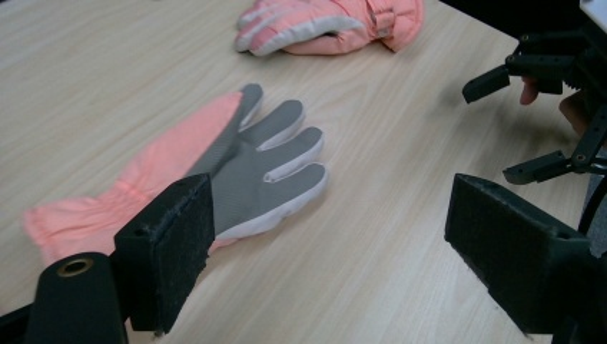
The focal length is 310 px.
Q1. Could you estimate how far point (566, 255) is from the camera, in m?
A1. 0.063m

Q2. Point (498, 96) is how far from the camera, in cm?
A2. 34.8cm

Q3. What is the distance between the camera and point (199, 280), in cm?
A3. 21.9cm

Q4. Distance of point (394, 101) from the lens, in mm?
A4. 328mm

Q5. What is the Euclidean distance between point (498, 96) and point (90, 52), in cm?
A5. 43.9cm

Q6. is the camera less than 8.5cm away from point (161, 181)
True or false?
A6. false

